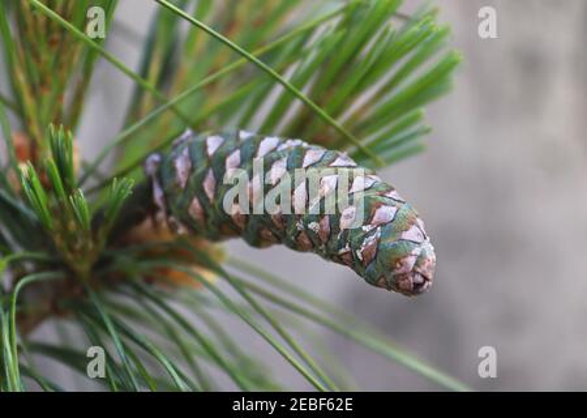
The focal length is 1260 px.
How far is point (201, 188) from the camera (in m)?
0.385
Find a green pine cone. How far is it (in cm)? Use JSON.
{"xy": [298, 207], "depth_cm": 35.2}
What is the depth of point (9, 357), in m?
0.355
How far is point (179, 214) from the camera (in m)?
0.401
